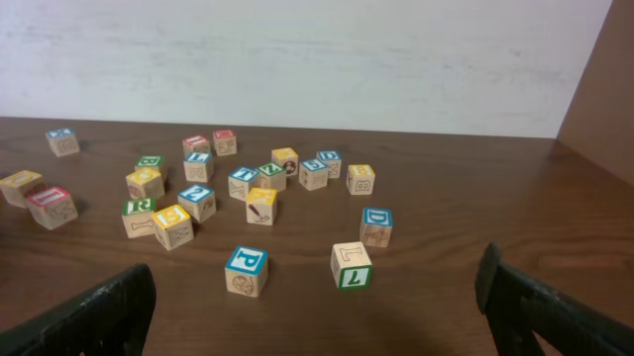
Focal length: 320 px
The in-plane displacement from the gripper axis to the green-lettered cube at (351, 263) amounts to 3.2 cm right and 11.9 cm down.
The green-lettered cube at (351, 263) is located 20.0 cm from the end effector's fingertips.
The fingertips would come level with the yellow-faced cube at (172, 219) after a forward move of 20.2 cm.
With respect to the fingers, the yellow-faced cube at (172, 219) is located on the left.
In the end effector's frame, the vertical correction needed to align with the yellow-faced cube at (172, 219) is 10.1 cm down.
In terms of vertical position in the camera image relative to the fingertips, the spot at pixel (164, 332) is further down.
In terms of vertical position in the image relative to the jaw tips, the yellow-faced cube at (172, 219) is further up.
